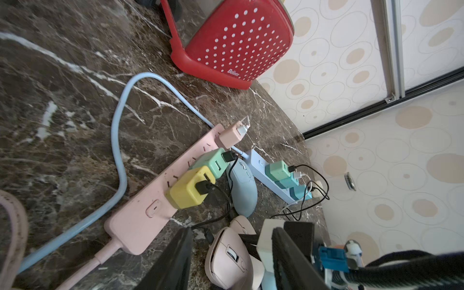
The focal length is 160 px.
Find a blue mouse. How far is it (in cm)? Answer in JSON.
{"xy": [243, 193], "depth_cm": 30.3}
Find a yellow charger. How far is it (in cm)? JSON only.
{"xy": [184, 196], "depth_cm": 17.2}
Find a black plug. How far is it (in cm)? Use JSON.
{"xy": [229, 155], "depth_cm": 21.3}
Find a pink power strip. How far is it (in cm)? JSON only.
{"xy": [134, 226], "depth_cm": 15.9}
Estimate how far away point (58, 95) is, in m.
0.17
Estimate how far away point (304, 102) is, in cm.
80.6
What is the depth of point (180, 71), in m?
0.33
